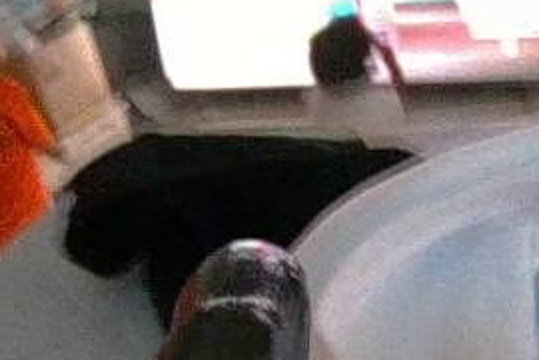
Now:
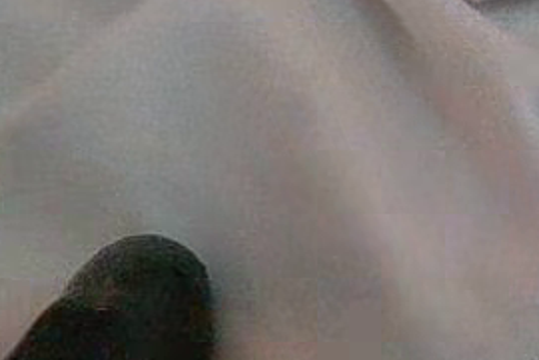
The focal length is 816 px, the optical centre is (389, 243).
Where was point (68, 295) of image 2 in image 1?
on the gripper
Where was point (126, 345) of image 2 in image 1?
on the gripper
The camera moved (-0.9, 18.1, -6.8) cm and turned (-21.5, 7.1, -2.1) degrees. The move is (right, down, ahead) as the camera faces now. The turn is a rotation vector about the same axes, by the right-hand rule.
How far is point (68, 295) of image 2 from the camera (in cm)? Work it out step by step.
Same point in image 1: it moves with the camera, so can't triangulate
Estimated depth ≈ 7.8 cm
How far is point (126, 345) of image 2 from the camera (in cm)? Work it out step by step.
Same point in image 1: it moves with the camera, so can't triangulate
Estimated depth ≈ 7.4 cm
